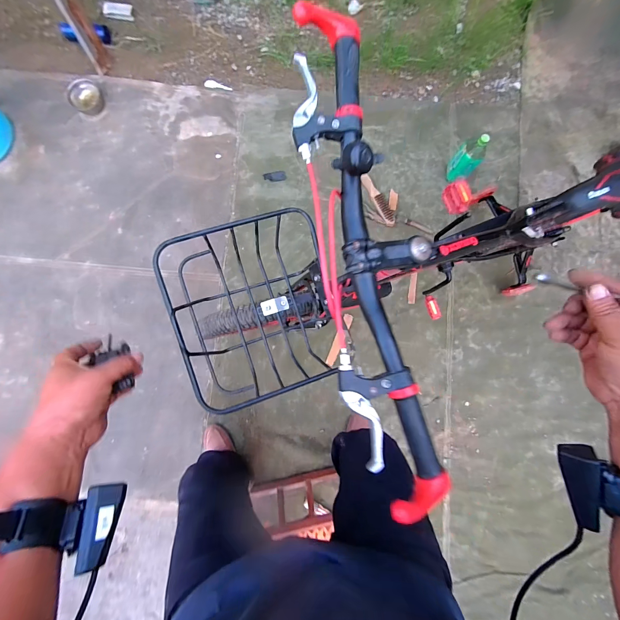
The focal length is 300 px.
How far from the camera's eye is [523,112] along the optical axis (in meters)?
1.245

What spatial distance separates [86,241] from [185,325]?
54.2cm

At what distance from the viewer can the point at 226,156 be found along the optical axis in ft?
3.930

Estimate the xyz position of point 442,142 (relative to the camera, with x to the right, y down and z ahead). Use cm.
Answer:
(54.8, -69.0, 124.1)

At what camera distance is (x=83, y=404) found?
31.5 cm

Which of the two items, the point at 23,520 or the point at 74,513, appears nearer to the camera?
the point at 23,520

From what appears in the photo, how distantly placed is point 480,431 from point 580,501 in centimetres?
98.0

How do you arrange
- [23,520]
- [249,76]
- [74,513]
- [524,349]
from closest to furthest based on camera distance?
[23,520] < [74,513] < [524,349] < [249,76]

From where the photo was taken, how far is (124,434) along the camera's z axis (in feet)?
3.599

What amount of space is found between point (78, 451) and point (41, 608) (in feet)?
0.390

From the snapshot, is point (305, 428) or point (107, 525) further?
point (305, 428)

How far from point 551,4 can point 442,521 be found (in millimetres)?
2080

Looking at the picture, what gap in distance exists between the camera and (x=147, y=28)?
1.204m

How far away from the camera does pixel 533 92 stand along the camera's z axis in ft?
4.036

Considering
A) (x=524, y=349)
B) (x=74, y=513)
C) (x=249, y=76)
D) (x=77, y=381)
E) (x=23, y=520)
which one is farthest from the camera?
(x=249, y=76)

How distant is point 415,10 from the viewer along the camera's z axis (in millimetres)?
1241

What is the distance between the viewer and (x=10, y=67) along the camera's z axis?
1.163 m

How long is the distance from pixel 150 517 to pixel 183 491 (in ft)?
2.235

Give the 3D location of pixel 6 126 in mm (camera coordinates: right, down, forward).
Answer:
(-1108, -669, 1098)

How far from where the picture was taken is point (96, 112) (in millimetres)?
1170

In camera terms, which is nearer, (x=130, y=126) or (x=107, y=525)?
(x=107, y=525)

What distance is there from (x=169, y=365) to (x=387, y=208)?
103.6 cm

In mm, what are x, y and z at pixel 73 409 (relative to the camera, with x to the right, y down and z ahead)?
(-241, 102, 306)
